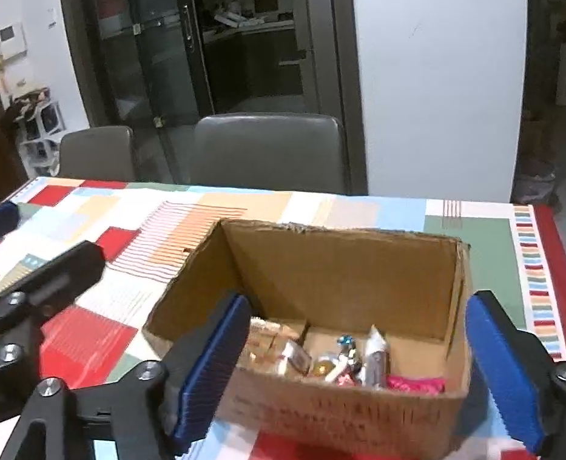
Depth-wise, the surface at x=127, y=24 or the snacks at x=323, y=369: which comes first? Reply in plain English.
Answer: Should be the snacks at x=323, y=369.
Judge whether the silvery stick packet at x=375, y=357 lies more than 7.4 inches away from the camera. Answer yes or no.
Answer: Yes.
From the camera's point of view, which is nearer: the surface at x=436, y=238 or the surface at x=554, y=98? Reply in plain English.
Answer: The surface at x=436, y=238 is nearer.
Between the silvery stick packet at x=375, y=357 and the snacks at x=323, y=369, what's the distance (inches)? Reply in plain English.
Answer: Around 2.3 inches, point to point.
